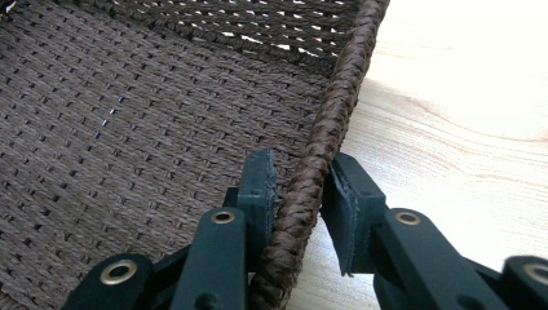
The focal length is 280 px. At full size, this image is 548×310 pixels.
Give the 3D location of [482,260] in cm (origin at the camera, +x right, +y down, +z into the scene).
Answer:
(12.5, 6.3, 16.6)

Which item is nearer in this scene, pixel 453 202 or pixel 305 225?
pixel 305 225

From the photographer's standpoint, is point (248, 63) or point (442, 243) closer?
point (442, 243)

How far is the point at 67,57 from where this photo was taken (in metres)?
0.255

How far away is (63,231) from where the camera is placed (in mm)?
193

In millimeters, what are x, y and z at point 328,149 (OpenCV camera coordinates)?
(18, -2, 91)

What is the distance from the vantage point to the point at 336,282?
173 mm

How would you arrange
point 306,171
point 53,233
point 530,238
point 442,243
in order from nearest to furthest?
1. point 442,243
2. point 306,171
3. point 530,238
4. point 53,233

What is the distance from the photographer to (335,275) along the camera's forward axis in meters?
0.175

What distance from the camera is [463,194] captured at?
0.594 ft

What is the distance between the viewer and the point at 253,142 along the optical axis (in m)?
0.202

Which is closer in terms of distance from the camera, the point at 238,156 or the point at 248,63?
the point at 238,156

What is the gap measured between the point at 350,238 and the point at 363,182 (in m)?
0.016

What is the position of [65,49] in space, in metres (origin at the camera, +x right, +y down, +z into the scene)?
(-0.194, -0.098, 0.259)

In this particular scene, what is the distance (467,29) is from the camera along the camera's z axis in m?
0.228

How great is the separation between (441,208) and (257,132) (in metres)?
0.132

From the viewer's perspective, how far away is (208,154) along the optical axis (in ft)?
0.665

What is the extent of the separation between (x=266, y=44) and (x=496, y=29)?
18.5 cm

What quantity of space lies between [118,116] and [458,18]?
0.292 m

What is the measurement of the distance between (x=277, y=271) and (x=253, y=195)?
2.0 centimetres

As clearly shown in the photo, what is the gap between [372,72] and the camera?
0.225 m

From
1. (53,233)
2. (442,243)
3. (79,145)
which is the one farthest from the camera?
(79,145)

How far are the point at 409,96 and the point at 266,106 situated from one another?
108mm
